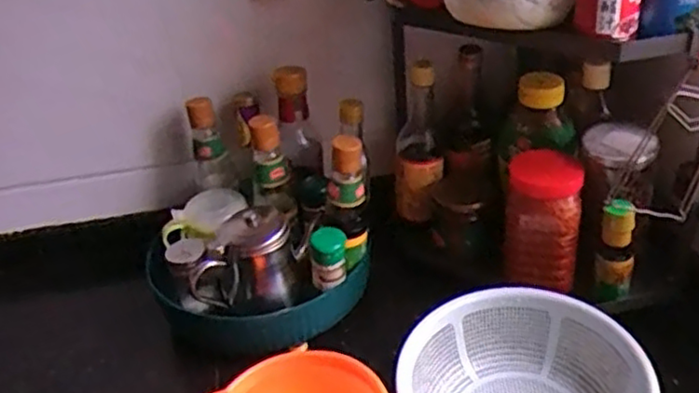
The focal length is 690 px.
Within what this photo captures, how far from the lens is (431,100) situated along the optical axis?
2.836 ft

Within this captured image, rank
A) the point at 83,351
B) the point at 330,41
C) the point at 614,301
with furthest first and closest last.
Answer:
1. the point at 330,41
2. the point at 83,351
3. the point at 614,301

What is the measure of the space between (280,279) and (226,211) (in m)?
0.107

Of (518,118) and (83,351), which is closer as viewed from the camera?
(518,118)

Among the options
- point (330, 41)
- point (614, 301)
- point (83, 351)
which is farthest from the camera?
point (330, 41)

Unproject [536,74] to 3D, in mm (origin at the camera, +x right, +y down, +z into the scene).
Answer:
(224, -147, 804)

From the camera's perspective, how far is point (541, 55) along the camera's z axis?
2.726 feet

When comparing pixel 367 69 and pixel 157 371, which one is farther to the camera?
pixel 367 69

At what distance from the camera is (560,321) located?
29.62 inches

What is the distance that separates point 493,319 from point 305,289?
0.737 feet

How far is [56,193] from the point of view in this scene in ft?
3.262

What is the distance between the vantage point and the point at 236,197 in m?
0.893

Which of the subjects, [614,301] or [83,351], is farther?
[83,351]

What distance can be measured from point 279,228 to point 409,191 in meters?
0.214

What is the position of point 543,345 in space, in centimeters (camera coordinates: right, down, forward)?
(21.9, 16.8, 76.9)

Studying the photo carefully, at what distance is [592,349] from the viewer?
735mm

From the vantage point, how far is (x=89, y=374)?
2.900 feet

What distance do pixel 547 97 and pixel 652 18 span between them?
196 mm

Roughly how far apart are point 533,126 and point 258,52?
0.506 m

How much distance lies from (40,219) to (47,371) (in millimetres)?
227

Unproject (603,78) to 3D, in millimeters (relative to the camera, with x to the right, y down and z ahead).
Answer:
(309, -143, 812)

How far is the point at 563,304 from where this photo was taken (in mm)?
749

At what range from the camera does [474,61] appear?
0.835 metres
